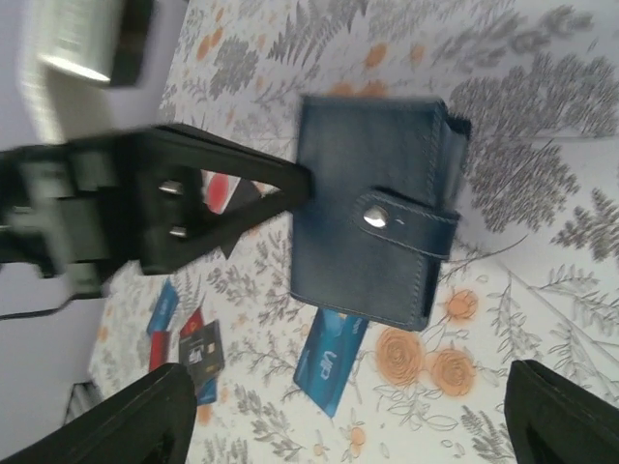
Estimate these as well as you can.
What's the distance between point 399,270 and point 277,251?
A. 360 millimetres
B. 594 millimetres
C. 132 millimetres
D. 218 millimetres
D
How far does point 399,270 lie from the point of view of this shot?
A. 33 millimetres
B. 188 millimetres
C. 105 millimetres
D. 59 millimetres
B
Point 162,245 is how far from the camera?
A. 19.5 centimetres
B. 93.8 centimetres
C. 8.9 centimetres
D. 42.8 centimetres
A
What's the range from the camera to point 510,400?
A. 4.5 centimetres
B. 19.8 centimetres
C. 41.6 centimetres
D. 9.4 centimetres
D
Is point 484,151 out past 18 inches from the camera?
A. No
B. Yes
A
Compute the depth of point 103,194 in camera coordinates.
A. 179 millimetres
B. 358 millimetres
A
